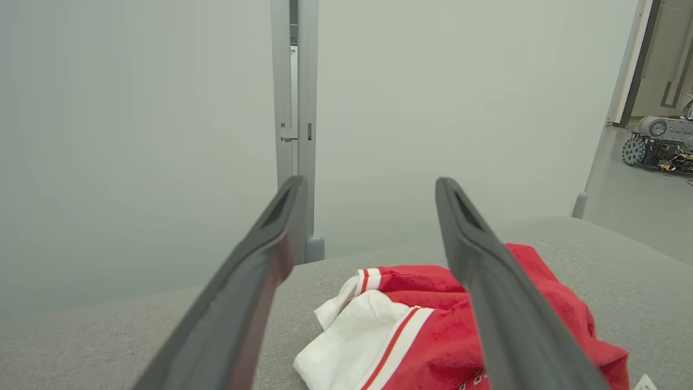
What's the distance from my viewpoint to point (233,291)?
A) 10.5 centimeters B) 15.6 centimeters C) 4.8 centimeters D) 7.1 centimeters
D)
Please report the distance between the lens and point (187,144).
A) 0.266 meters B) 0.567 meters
B)
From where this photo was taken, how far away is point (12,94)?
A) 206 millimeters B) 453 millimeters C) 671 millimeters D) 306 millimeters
B)
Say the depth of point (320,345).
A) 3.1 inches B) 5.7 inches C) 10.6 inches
C)
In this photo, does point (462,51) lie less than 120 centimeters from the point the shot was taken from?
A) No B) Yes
B)
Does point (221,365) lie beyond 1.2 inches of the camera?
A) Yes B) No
A)
